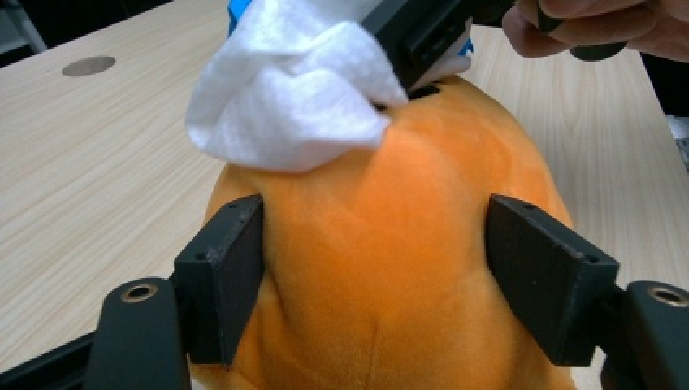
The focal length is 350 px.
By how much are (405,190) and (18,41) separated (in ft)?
6.968

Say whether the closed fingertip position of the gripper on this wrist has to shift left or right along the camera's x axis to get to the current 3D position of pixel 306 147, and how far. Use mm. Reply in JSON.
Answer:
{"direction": "left", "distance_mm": 20}

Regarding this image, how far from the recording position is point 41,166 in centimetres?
24.3

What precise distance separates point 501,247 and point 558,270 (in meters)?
0.018

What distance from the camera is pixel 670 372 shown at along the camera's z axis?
0.046 meters

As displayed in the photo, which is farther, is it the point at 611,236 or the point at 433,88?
the point at 611,236

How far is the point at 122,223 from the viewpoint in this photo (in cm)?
20.3

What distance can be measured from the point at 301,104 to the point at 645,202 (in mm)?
222

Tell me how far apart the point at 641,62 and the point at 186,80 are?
438mm

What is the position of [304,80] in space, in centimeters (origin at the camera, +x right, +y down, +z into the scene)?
(-1.1, -3.1, 9.6)

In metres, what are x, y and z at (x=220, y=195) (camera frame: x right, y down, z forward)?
(-0.037, 0.000, 0.104)

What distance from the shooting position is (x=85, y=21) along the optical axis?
4.768ft

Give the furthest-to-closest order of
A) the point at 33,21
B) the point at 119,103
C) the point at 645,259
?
the point at 33,21 → the point at 119,103 → the point at 645,259

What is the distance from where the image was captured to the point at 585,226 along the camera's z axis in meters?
0.193

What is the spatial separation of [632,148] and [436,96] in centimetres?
22.6

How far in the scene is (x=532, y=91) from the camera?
0.303 m

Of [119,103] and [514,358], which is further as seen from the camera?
[119,103]

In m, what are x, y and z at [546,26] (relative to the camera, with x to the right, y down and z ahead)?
(0.073, -0.061, 0.126)

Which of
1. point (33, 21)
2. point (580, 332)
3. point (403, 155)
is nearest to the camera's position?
point (580, 332)

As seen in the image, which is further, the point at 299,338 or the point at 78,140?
the point at 78,140

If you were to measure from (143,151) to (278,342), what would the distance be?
222 millimetres

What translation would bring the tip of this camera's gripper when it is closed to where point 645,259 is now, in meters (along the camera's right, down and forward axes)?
(0.143, 0.025, 0.064)

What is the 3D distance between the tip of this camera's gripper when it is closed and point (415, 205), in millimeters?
32

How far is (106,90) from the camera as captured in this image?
0.321 meters

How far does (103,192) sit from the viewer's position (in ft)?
0.729

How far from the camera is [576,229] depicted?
0.192 metres

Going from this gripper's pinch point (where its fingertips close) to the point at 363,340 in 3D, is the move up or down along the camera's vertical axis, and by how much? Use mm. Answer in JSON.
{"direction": "down", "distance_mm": 25}
